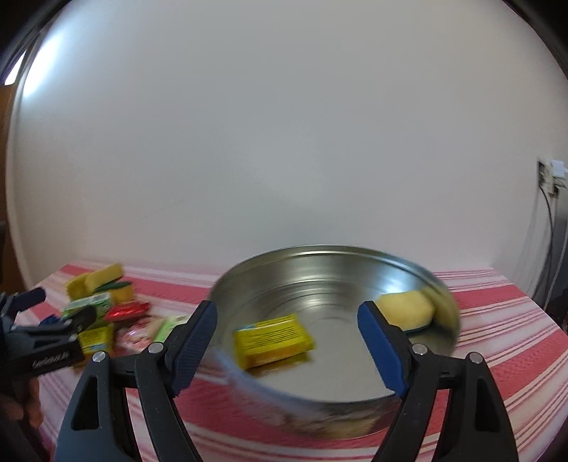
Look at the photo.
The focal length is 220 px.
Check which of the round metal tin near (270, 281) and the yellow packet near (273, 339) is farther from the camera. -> the round metal tin
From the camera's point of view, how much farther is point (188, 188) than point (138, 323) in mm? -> approximately 117 mm
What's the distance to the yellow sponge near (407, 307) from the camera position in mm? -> approximately 204 mm
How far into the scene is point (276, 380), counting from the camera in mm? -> approximately 176 mm
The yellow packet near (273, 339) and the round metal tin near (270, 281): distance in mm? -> approximately 100 mm
